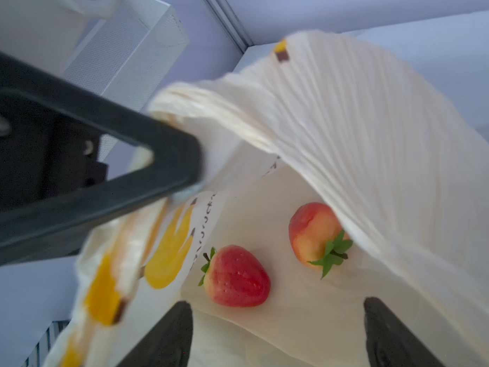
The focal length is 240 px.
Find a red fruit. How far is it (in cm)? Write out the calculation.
Pixel: (235, 281)
Edge pixels: (204, 271), (270, 281)
Apparent span = sqrt((270 - 204)^2 + (281 - 271)^2) = 67 px
True span: about 7.1 cm
Distance from the camera = focal length * true span / apparent span = 240 * 7.1 / 67 = 25.4 cm
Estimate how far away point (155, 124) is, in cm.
7.8
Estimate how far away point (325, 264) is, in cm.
22.9
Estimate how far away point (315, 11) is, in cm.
42.8
